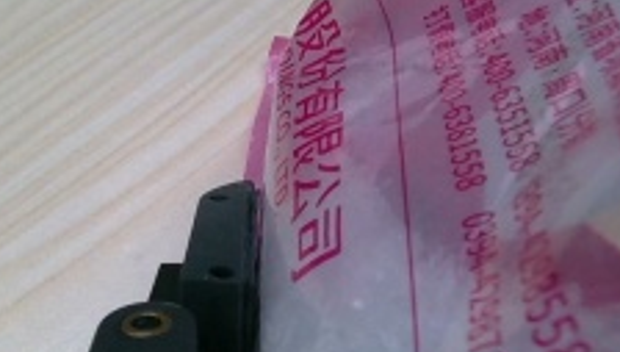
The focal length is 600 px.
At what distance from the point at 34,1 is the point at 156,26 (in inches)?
1.89

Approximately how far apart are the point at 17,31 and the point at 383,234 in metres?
0.17

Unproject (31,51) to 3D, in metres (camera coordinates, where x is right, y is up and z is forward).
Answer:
(-0.092, 0.041, 0.197)

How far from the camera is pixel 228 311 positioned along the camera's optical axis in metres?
0.08

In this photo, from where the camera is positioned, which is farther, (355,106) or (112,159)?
(112,159)

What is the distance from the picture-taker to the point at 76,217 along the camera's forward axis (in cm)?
15.7

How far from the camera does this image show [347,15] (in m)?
0.13

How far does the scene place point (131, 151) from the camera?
171 mm

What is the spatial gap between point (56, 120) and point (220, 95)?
4.9 cm

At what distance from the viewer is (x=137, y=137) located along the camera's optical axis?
174 millimetres

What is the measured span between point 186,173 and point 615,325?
0.12 m

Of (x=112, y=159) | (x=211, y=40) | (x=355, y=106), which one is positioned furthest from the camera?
(x=211, y=40)

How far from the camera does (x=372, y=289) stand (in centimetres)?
8.0

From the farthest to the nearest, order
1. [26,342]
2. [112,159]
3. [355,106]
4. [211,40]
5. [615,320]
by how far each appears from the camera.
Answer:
[211,40] → [112,159] → [26,342] → [355,106] → [615,320]

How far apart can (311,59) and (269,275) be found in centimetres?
5.5

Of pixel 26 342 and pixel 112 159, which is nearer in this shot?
pixel 26 342

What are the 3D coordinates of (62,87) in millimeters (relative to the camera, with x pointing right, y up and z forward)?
(-78, 28, 187)

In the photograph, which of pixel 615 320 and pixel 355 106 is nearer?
pixel 615 320

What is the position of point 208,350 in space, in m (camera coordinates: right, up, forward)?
(-0.014, -0.023, 0.078)

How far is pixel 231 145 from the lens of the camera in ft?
0.56

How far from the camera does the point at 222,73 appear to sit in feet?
0.62

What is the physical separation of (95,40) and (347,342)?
0.524 feet

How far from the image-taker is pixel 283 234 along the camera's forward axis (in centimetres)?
9.1
